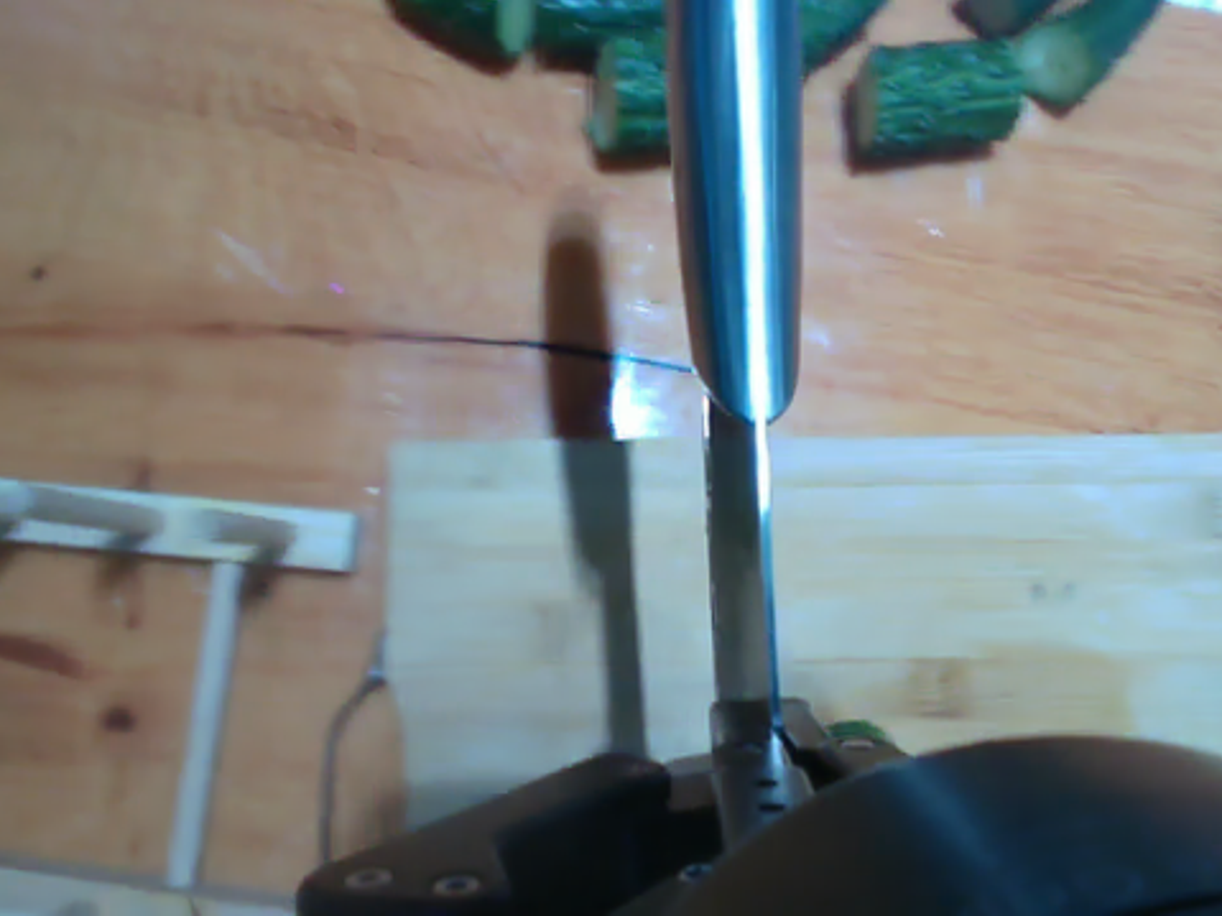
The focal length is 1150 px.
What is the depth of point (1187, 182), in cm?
41.9
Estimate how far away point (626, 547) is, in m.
0.376
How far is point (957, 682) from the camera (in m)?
0.373
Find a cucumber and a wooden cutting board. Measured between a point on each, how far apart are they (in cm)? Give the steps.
Cucumber: pixel (937, 88), depth ≈ 38.3 cm
Wooden cutting board: pixel (1039, 583), depth ≈ 37.8 cm
Difference across the image ≈ 16.6 cm
Depth difference = 38.3 - 37.8 = 0.5 cm
Straight-line distance = √(difference across the image² + depth difference²) = √(16.6² + 0.5²) = 16.6 cm
